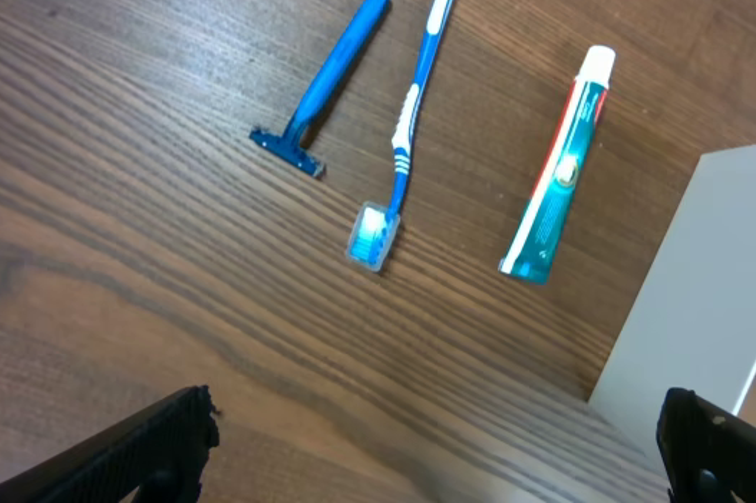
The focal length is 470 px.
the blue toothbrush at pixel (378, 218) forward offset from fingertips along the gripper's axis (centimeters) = 17.3
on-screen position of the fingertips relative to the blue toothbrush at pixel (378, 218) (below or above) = below
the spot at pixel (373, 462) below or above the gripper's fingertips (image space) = below
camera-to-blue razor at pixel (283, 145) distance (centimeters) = 25.7
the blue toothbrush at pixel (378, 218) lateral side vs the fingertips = left
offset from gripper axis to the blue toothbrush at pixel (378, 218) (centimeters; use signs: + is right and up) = (-3.4, -3.0)
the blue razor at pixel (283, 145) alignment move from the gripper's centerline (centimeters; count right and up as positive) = (-8.6, 0.9)
